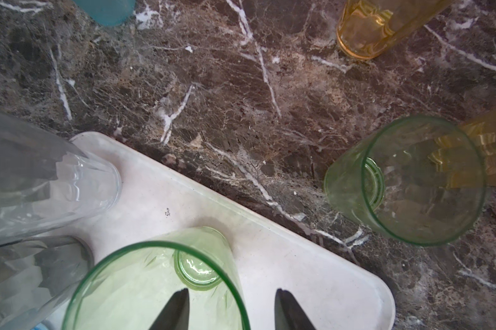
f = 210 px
gap fingertips the cream tray at (307, 257): 0.158 metres
